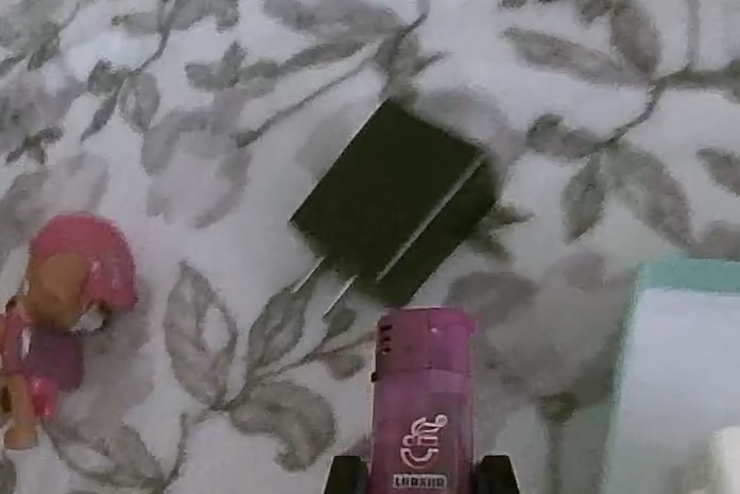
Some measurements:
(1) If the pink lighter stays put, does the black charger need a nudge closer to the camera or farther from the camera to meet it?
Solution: Closer.
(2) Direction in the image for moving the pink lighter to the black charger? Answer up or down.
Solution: Up.
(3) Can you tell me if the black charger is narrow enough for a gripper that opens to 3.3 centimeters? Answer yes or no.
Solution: No.
